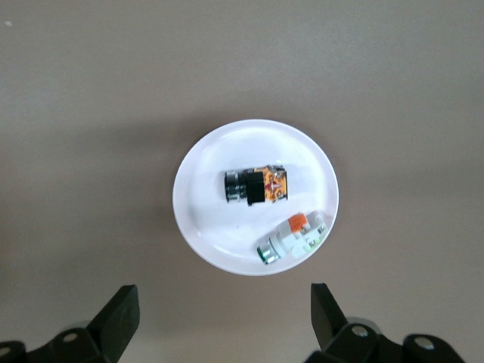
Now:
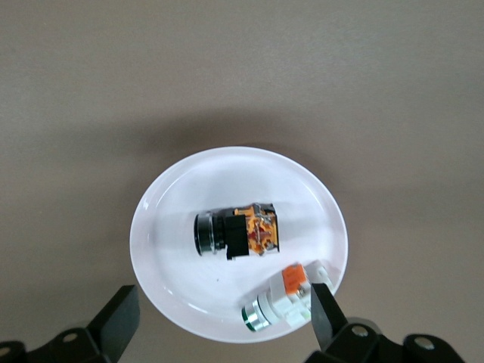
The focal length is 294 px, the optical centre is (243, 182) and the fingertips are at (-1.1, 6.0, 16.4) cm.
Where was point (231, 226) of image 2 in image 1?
[252, 179]
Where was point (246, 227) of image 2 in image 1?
[263, 180]
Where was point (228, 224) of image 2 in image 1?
[250, 178]
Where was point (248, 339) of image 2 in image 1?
[262, 271]
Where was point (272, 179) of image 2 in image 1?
[283, 146]
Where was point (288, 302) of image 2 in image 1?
[293, 238]
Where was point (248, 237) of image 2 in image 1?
[264, 188]
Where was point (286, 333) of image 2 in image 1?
[291, 267]
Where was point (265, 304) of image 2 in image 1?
[275, 242]
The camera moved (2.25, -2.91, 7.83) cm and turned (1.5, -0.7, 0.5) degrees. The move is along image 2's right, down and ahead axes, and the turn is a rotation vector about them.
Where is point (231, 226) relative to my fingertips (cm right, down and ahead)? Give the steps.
In image 1: (252, 179)
Lens distortion: small
Without the rotation = (252, 179) rotated by (-1.5, 0.7, -0.5) degrees = (256, 187)
Disparity in y = 187 - 226 = -39 px
Pixels from centre = 187 - 182 = 5 px
Depth = (focal length * move down - pixels from centre * move ahead) / disparity = (294 * (-2.91) - 5 * 7.83) / (-39) = (-855.54 - 39.15) / (-39) = -894.69 / (-39) = 22.9 cm
Right of the camera = (x - centre x) * depth / focal length = (231 - 243) * 22.9 / 294 = -0.9 cm
Down from the camera = (y - centre y) * depth / focal length = (226 - 182) * 22.9 / 294 = 3.4 cm
Offset = (right, down, depth) - fingertips = (-0.9, 3.4, 22.9) - (-1.1, 6.0, 16.4) = (0.2, -2.6, 6.5) cm
Between the fingers? no
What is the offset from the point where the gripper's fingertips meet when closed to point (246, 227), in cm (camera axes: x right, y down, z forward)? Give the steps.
In image 1: (263, 180)
Lens distortion: small
Without the rotation = (263, 180) rotated by (-1.5, 0.7, -0.5) degrees = (267, 188)
Disparity in y = 188 - 227 = -39 px
Pixels from centre = 188 - 182 = 6 px
Depth = (focal length * move down - pixels from centre * move ahead) / disparity = (294 * (-2.91) - 6 * 7.83) / (-39) = (-855.54 - 46.98) / (-39) = -902.52 / (-39) = 23.1 cm
Right of the camera = (x - centre x) * depth / focal length = (246 - 243) * 23.1 / 294 = 0.2 cm
Down from the camera = (y - centre y) * depth / focal length = (227 - 182) * 23.1 / 294 = 3.5 cm
Offset = (right, down, depth) - fingertips = (0.2, 3.5, 23.1) - (-1.1, 6.0, 16.4) = (1.3, -2.5, 6.7) cm
Between the fingers? no
